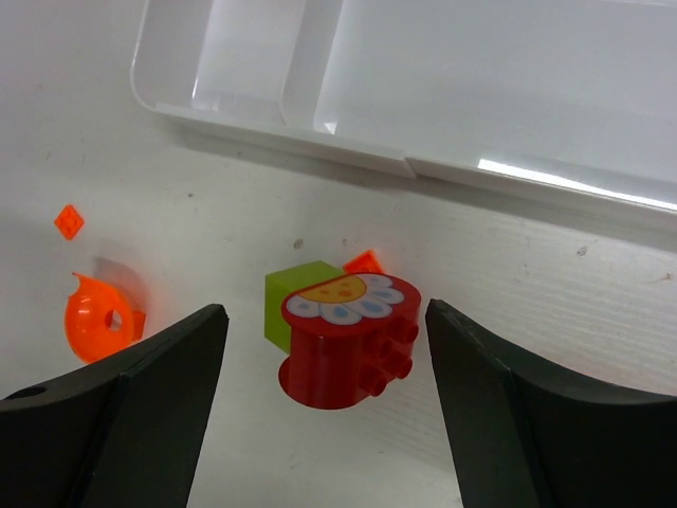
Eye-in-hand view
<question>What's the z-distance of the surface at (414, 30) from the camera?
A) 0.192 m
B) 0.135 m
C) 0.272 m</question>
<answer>A</answer>
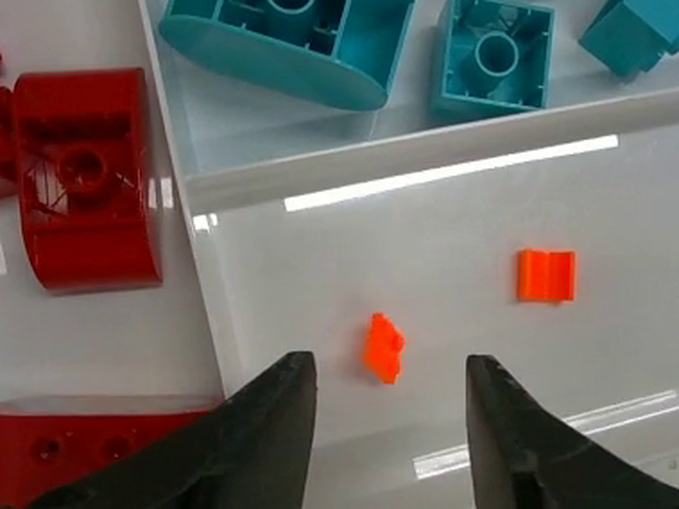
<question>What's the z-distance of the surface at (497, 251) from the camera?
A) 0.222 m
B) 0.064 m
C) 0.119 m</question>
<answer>A</answer>
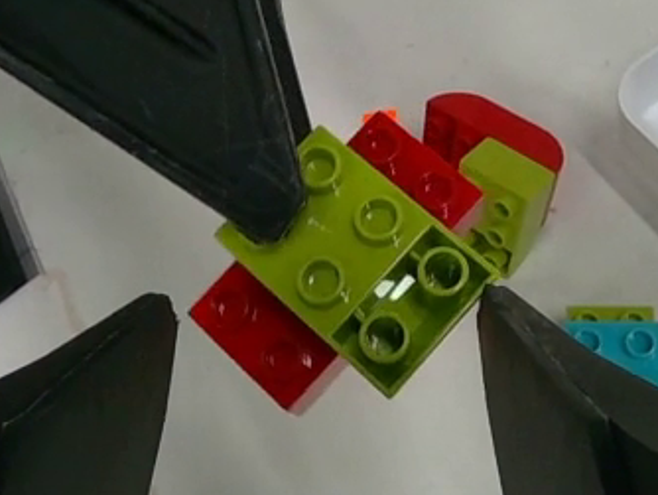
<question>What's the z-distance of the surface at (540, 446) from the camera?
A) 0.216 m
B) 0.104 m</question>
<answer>B</answer>
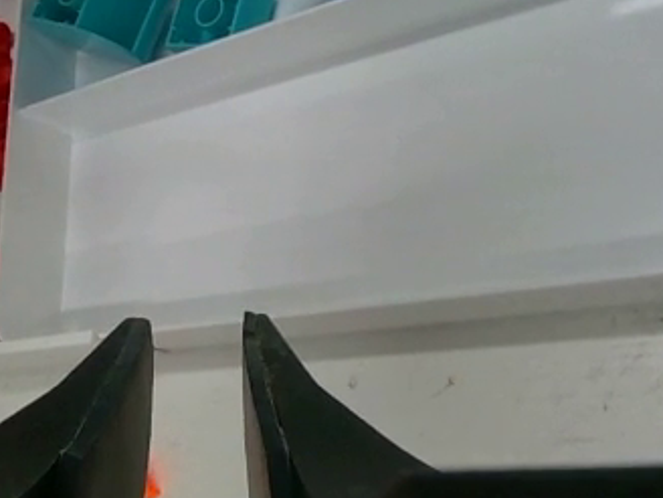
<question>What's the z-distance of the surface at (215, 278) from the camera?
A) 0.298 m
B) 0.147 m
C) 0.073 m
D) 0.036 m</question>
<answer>A</answer>
